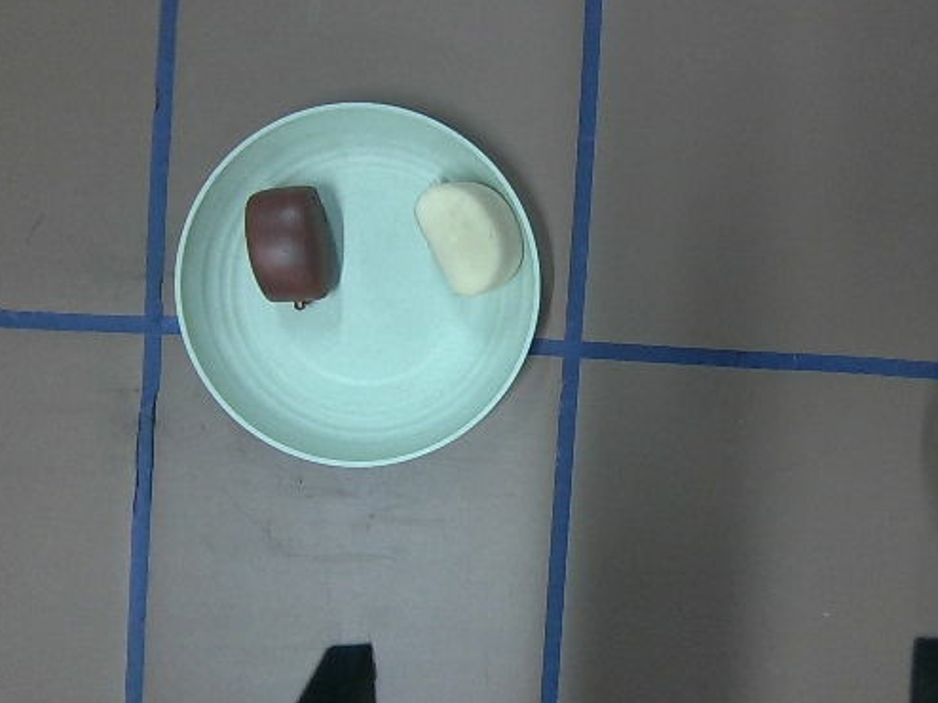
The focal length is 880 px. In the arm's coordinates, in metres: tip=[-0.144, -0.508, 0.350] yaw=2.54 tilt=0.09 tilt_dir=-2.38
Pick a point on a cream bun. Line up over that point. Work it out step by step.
Cream bun: pixel (469, 238)
Spot straight below the gripper: (580, 433)
Offset right in the image ~ -0.059 m
Offset up in the image ~ 0.110 m
Image right, in the arm's axes = (cos(yaw), sin(yaw)) = (cos(2.54), sin(2.54)) = (-0.824, 0.566)
Image up, in the arm's axes = (-sin(yaw), cos(yaw)) = (-0.566, -0.824)
Move = offset right * image right + offset up * image up = -0.059 * (-0.824, 0.566) + 0.110 * (-0.566, -0.824) = (-0.014, -0.124) m
New position = tip + move = (-0.144, -0.508) + (-0.014, -0.124) = (-0.158, -0.632) m
Distance to move = sqrt((-0.014)**2 + (-0.124)**2) = 0.125 m
Lined up to begin with (within 0.02 m)? 0.125 >= 0.02, so no
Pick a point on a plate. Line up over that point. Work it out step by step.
Plate: pixel (357, 392)
Spot straight below the gripper: (580, 433)
Offset right in the image ~ -0.129 m
Offset up in the image ~ 0.025 m
Image right, in the arm's axes = (cos(yaw), sin(yaw)) = (cos(2.54), sin(2.54)) = (-0.824, 0.566)
Image up, in the arm's axes = (-sin(yaw), cos(yaw)) = (-0.566, -0.824)
Move = offset right * image right + offset up * image up = -0.129 * (-0.824, 0.566) + 0.025 * (-0.566, -0.824) = (0.092, -0.094) m
New position = tip + move = (-0.144, -0.508) + (0.092, -0.094) = (-0.052, -0.602) m
Distance to move = sqrt(0.092**2 + (-0.094)**2) = 0.132 m
Lined up to begin with (within 0.02 m)? 0.132 >= 0.02, so no
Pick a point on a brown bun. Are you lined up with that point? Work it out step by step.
Brown bun: pixel (293, 242)
Spot straight below the gripper: (580, 433)
Offset right in the image ~ -0.153 m
Offset up in the image ~ 0.108 m
Image right, in the arm's axes = (cos(yaw), sin(yaw)) = (cos(2.54), sin(2.54)) = (-0.824, 0.566)
Image up, in the arm's axes = (-sin(yaw), cos(yaw)) = (-0.566, -0.824)
Move = offset right * image right + offset up * image up = -0.153 * (-0.824, 0.566) + 0.108 * (-0.566, -0.824) = (0.065, -0.176) m
New position = tip + move = (-0.144, -0.508) + (0.065, -0.176) = (-0.079, -0.684) m
Distance to move = sqrt(0.065**2 + (-0.176)**2) = 0.188 m
Lined up (within 0.02 m)? 0.188 >= 0.02, so no
